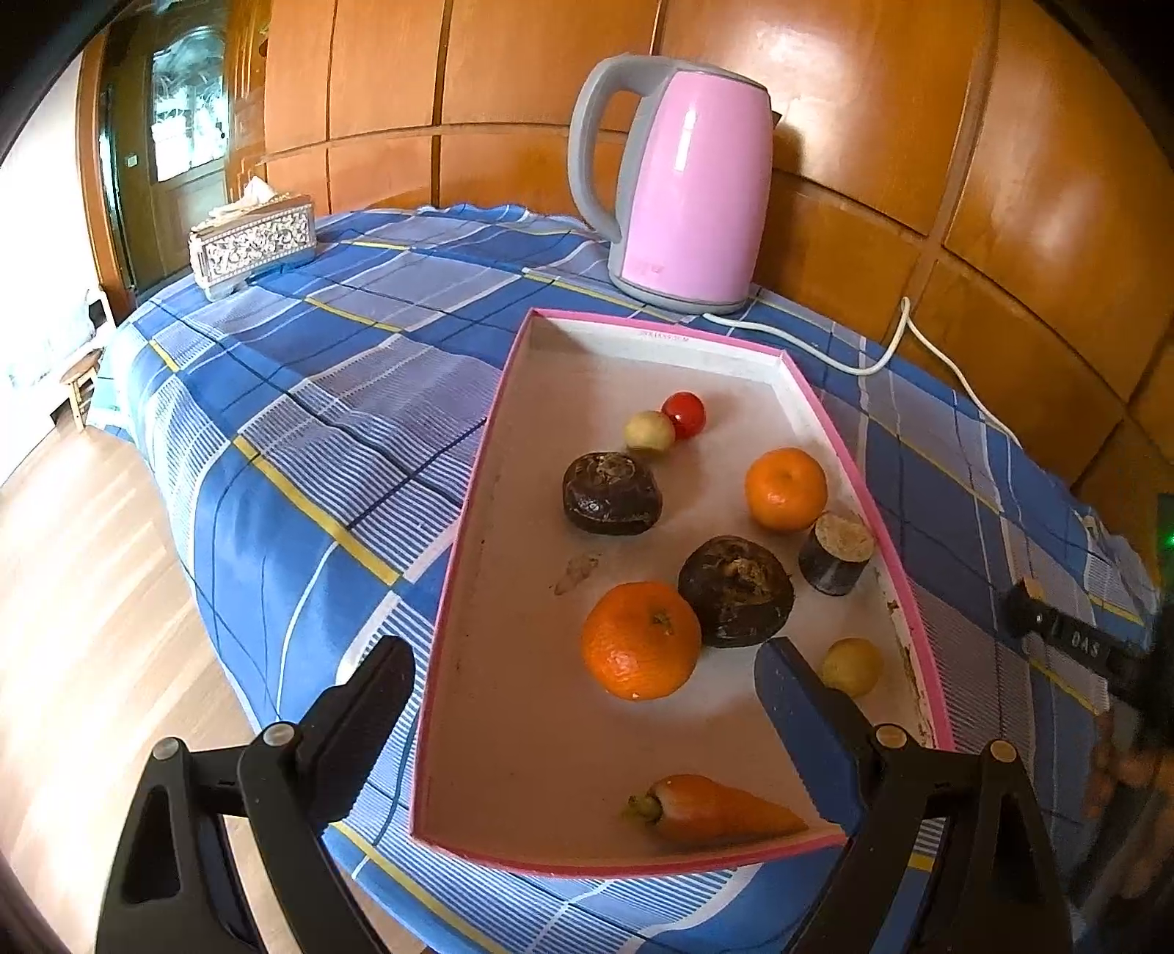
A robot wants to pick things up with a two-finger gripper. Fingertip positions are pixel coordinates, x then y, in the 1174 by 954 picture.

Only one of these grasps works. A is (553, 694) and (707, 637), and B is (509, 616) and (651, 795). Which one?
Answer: A

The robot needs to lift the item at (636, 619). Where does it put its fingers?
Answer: [[558, 621], [710, 694]]

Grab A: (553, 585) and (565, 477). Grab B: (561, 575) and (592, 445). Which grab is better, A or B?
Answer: B

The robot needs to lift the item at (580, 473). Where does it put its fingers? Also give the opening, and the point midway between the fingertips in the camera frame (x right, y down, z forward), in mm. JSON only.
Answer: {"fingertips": [[539, 492], [681, 523]], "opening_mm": 66, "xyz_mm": [12, -2, 204]}

